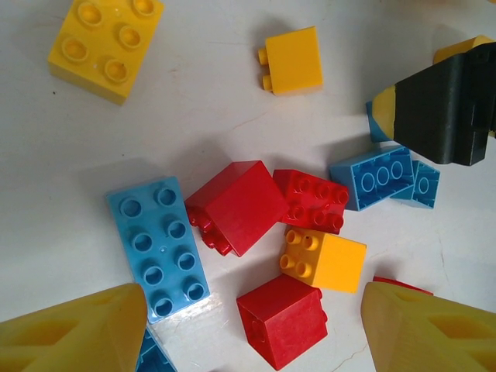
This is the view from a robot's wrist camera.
From the camera's perspective, is 'to the left of the long blue lego located at (149, 212)' a wrong description of where the yellow brick located at (319, 259) is? yes
Which direction, left or right, in the image should the yellow brick located at (319, 259) be carried to place it onto the long blue lego located at (149, 212)? left
Which half of the photo could you skip when looking for the yellow lego located at (102, 42), right or left? right
If the wrist camera were aimed at the yellow lego located at (102, 42), which way should it pan to aim at the red lego located at (283, 317), left or right? right
Compared with the yellow lego located at (102, 42), does the yellow brick located at (319, 259) have more room between it and the photo's top edge? yes
